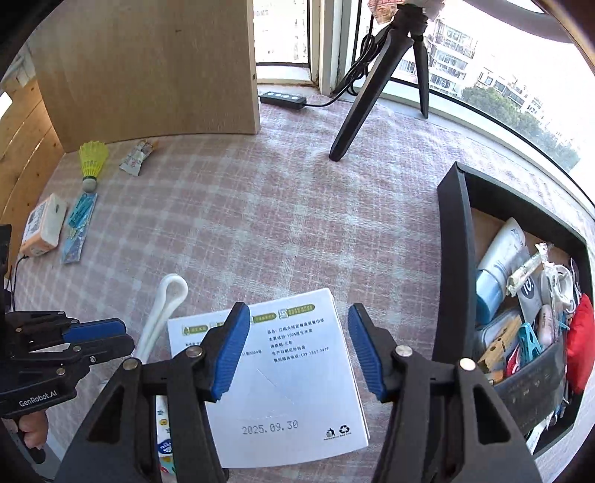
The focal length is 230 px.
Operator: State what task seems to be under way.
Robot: A gripper is positioned over a white printed packet on a cluttered table, apparently to pick it up or move it.
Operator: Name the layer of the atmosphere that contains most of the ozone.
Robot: The stratosphere
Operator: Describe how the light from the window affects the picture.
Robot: Bright daylight washes out much of the view outside, while the tabletop stays clearly visible.
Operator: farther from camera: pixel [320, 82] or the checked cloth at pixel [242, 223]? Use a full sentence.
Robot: Between pixel [320, 82] and the checked cloth at pixel [242, 223], the more distant from the lens is pixel [320, 82].
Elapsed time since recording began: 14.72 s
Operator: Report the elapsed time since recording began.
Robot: 14.72 s
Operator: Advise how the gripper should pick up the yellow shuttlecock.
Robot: Grip it gently, preferably by its firm rounded base, so the skirt isn't crushed.
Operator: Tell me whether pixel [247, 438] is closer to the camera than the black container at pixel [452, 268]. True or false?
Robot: True.
